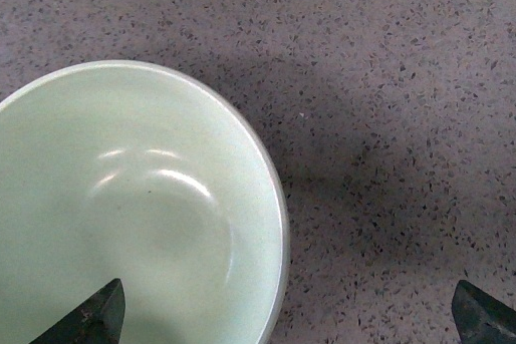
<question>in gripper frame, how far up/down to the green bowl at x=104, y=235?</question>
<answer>Down: 3.9 cm</answer>
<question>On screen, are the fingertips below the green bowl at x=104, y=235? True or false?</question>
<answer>True</answer>
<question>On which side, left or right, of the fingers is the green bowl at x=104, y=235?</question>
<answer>Left</answer>
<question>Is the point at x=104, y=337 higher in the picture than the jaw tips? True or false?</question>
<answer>False</answer>
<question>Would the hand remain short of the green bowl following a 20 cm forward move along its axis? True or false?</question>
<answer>False</answer>
